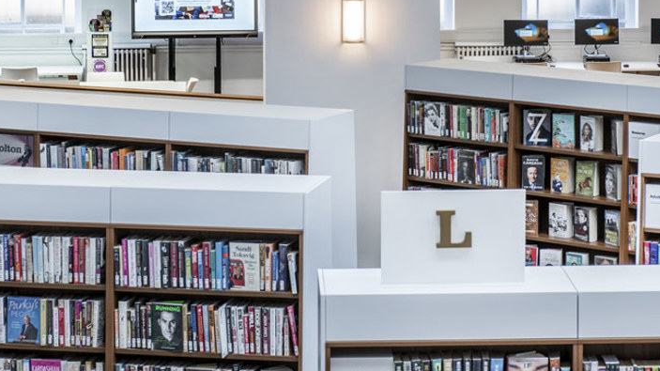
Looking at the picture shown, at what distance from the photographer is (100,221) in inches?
231

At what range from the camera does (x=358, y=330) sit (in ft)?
16.1

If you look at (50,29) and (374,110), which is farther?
(50,29)

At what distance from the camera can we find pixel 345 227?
24.8 ft

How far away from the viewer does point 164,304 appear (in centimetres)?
589

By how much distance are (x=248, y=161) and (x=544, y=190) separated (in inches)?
92.1

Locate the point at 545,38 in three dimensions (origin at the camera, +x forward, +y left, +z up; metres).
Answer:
(17.78, -2.98, 2.03)

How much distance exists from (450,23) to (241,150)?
1186 centimetres

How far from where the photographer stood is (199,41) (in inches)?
723

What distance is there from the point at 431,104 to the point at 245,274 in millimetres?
3853

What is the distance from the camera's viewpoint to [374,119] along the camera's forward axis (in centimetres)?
1009

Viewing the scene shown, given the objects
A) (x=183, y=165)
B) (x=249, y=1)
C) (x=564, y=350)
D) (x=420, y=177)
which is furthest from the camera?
(x=249, y=1)

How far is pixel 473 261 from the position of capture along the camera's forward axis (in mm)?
5050

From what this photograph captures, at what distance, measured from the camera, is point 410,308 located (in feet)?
16.1

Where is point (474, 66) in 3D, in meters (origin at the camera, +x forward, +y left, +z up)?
(9.34, -1.05, 0.86)

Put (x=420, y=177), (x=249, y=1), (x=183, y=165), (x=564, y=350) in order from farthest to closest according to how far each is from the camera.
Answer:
(x=249, y=1)
(x=420, y=177)
(x=183, y=165)
(x=564, y=350)

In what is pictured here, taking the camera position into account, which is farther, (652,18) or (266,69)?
(652,18)

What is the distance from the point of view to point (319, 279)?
523 centimetres

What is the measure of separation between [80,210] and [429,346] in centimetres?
182

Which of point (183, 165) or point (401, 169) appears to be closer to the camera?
point (183, 165)

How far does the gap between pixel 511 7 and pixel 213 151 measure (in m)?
11.7

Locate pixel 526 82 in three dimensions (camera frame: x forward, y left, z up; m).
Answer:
(8.79, -1.34, 0.70)

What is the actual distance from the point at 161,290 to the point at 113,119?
2203 millimetres
